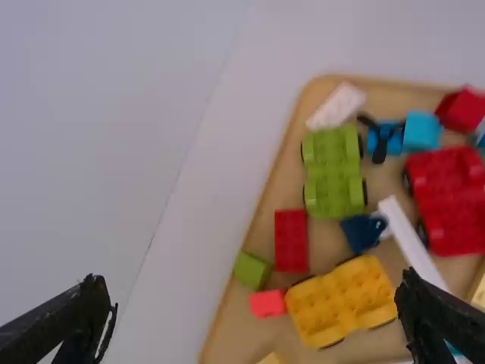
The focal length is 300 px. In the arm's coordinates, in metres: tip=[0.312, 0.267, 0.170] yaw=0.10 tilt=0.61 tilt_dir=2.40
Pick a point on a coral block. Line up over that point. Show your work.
Coral block: pixel (268, 303)
Going straight down, the gripper lands at: (338, 220)
Error right in the image ≈ -0.047 m
Error up in the image ≈ -0.063 m
Image right, in the arm's axes = (cos(yaw), sin(yaw)) = (cos(0.10), sin(0.10)) = (0.995, 0.100)
Image up, in the arm's axes = (-sin(yaw), cos(yaw)) = (-0.100, 0.995)
Move = error right · image right + error up · image up = -0.047 · (0.995, 0.100) + (-0.063) · (-0.100, 0.995) = (-0.040, -0.067) m
New position = tip + move = (0.312, 0.267) + (-0.040, -0.067) = (0.272, 0.200) m
Length of the move = √((-0.040)² + (-0.067)²) = 0.078 m
Lined up before the move (within 0.02 m)? 0.078 ≥ 0.02, so no
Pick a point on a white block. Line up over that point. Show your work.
White block: pixel (337, 106)
Going straight down, the gripper lands at: (338, 220)
Error right in the image ≈ -0.001 m
Error up in the image ≈ 0.102 m
Image right, in the arm's axes = (cos(yaw), sin(yaw)) = (cos(0.10), sin(0.10)) = (0.995, 0.100)
Image up, in the arm's axes = (-sin(yaw), cos(yaw)) = (-0.100, 0.995)
Move = error right · image right + error up · image up = -0.001 · (0.995, 0.100) + 0.102 · (-0.100, 0.995) = (-0.011, 0.101) m
New position = tip + move = (0.312, 0.267) + (-0.011, 0.101) = (0.301, 0.368) m
Length of the move = √((-0.011)² + 0.101²) = 0.102 m
Lined up before the move (within 0.02 m)? 0.102 ≥ 0.02, so no
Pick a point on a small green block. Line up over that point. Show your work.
Small green block: pixel (251, 270)
Going straight down, the gripper lands at: (338, 220)
Error right in the image ≈ -0.070 m
Error up in the image ≈ -0.043 m
Image right, in the arm's axes = (cos(yaw), sin(yaw)) = (cos(0.10), sin(0.10)) = (0.995, 0.100)
Image up, in the arm's axes = (-sin(yaw), cos(yaw)) = (-0.100, 0.995)
Move = error right · image right + error up · image up = -0.070 · (0.995, 0.100) + (-0.043) · (-0.100, 0.995) = (-0.065, -0.050) m
New position = tip + move = (0.312, 0.267) + (-0.065, -0.050) = (0.247, 0.217) m
Length of the move = √((-0.065)² + (-0.050)²) = 0.082 m
Lined up before the move (within 0.02 m)? 0.082 ≥ 0.02, so no
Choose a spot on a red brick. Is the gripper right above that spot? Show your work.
Red brick: pixel (291, 240)
Going straight down, the gripper lands at: (338, 220)
Error right in the image ≈ -0.037 m
Error up in the image ≈ -0.016 m
Image right, in the arm's axes = (cos(yaw), sin(yaw)) = (cos(0.10), sin(0.10)) = (0.995, 0.100)
Image up, in the arm's axes = (-sin(yaw), cos(yaw)) = (-0.100, 0.995)
Move = error right · image right + error up · image up = -0.037 · (0.995, 0.100) + (-0.016) · (-0.100, 0.995) = (-0.035, -0.020) m
New position = tip + move = (0.312, 0.267) + (-0.035, -0.020) = (0.277, 0.247) m
Length of the move = √((-0.035)² + (-0.020)²) = 0.040 m
Lined up (within 0.02 m)? 0.040 ≥ 0.02, so no
